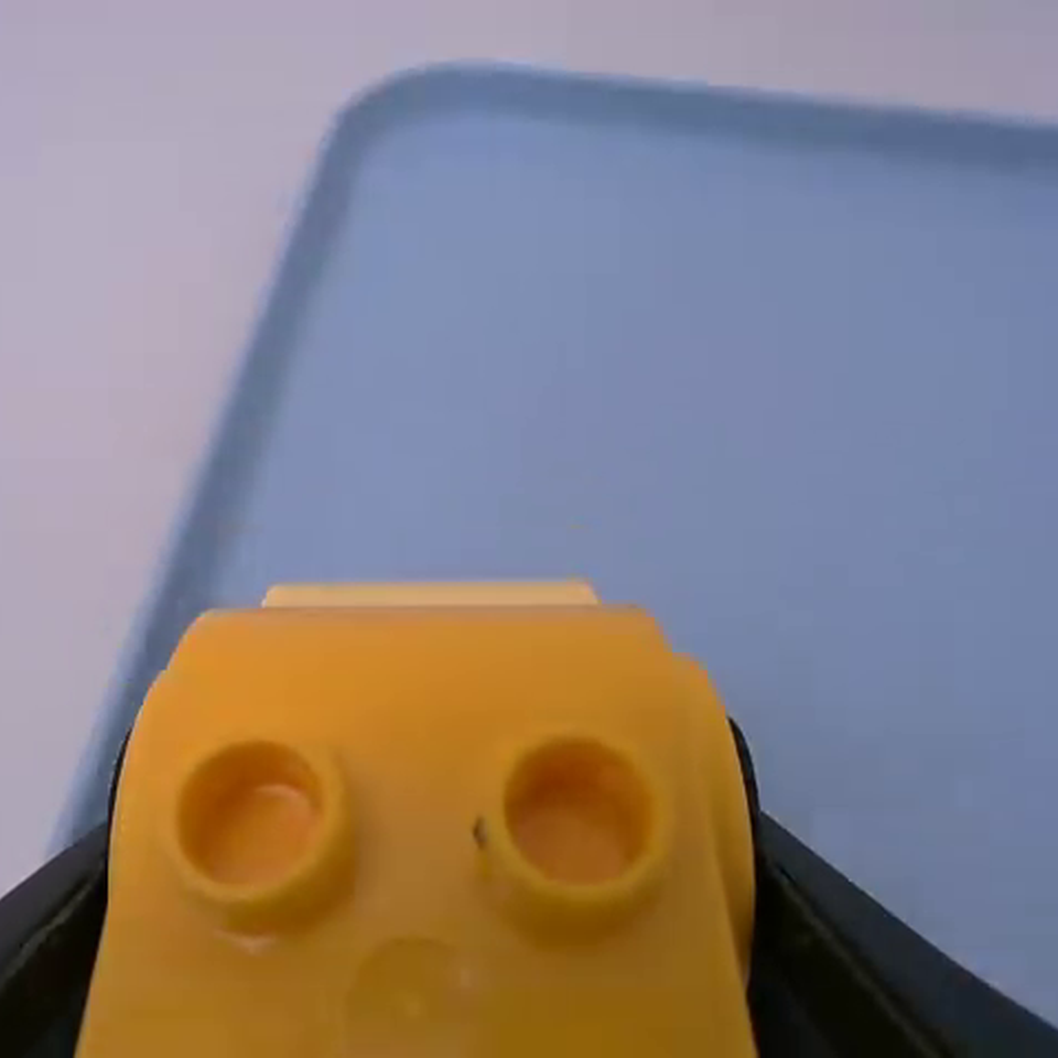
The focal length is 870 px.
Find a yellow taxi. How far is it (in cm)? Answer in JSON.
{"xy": [415, 880], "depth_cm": 6.6}
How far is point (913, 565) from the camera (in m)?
0.17
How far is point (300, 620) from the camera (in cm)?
8.3
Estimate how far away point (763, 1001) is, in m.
0.08
